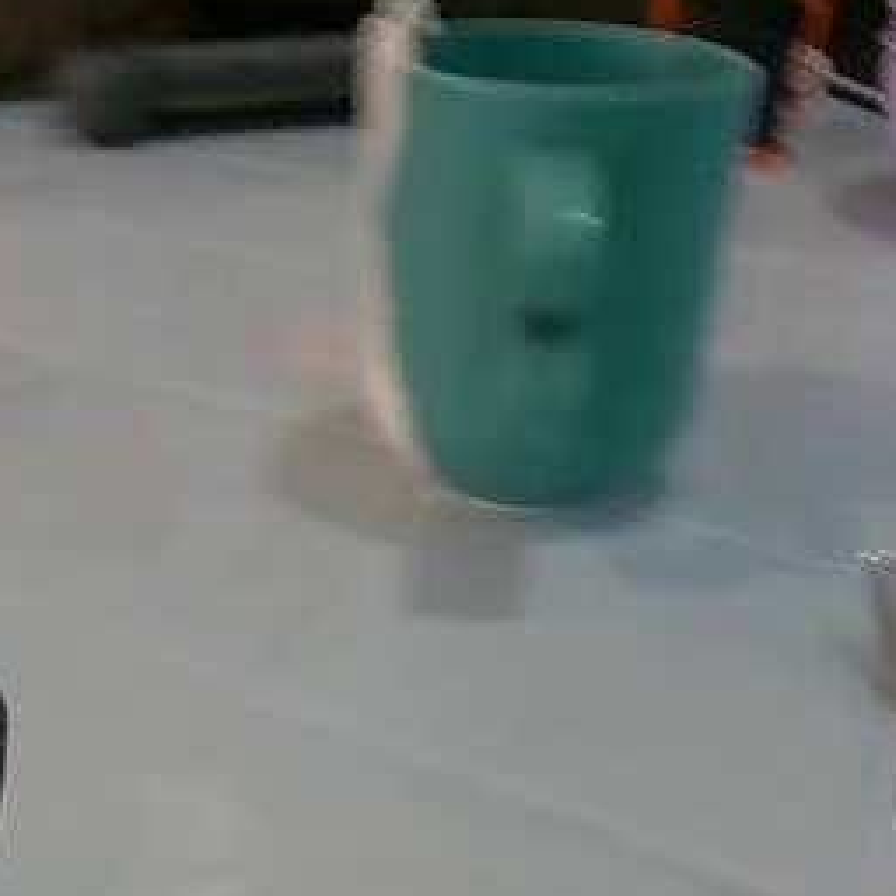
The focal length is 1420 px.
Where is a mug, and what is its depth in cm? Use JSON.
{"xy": [547, 159], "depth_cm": 25.6}
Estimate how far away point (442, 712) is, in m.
0.25
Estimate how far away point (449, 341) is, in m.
0.28
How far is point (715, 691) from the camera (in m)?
0.26
